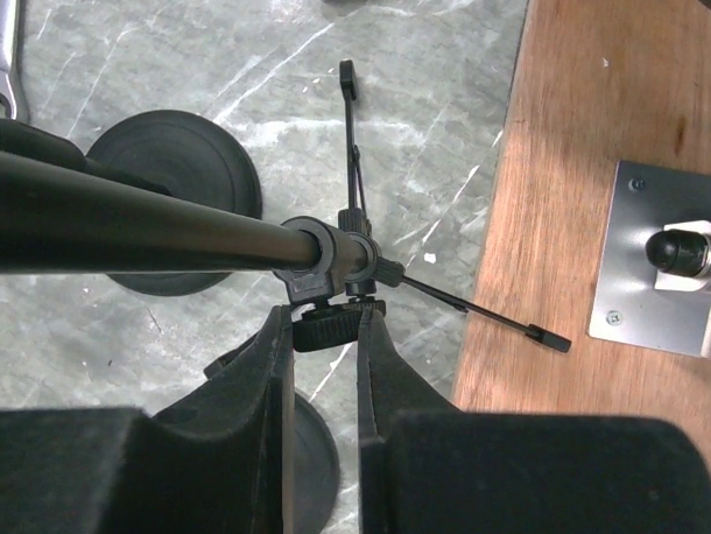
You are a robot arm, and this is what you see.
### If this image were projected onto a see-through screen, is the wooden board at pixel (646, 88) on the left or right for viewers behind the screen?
left

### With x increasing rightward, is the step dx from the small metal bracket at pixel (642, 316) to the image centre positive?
no

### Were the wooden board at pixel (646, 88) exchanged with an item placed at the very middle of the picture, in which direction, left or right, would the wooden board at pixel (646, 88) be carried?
left

